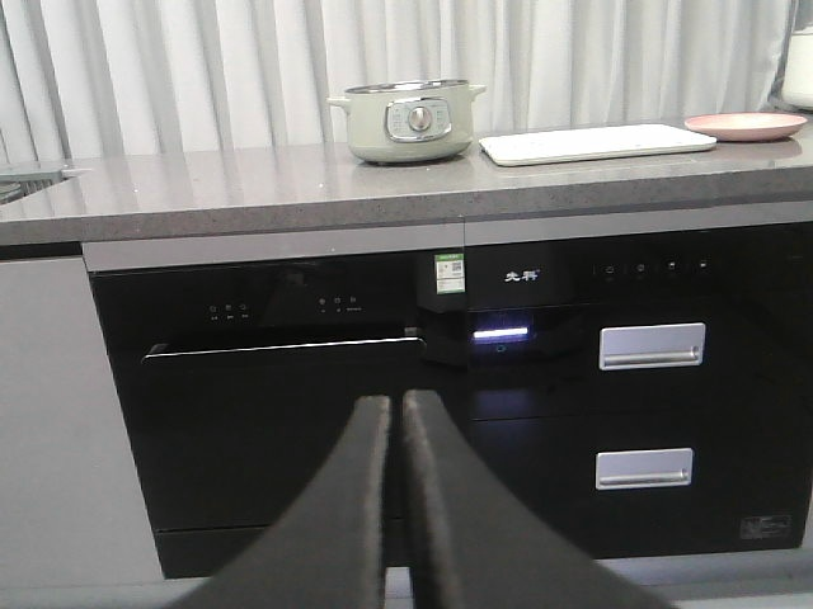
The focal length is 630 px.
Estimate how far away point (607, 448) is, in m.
1.093
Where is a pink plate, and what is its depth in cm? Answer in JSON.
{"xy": [741, 126], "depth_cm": 118.6}
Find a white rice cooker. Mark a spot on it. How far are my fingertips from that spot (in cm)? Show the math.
Where the fingertips would meet: at (392, 434), depth ≈ 12.0 cm
White rice cooker: at (410, 121), depth ≈ 109.6 cm
Ahead = object depth − fingertip depth = 109.6 − 12.0 = 97.6 cm
Right of the fingertips ≈ 3.4 cm
Down from the fingertips ≈ -30.3 cm
Distance = √(ahead² + right² + down²) = √(97.6² + 3.4² + (-30.3)²) = 102.3 cm
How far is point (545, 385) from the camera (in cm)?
105.1
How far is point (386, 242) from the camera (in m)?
0.967
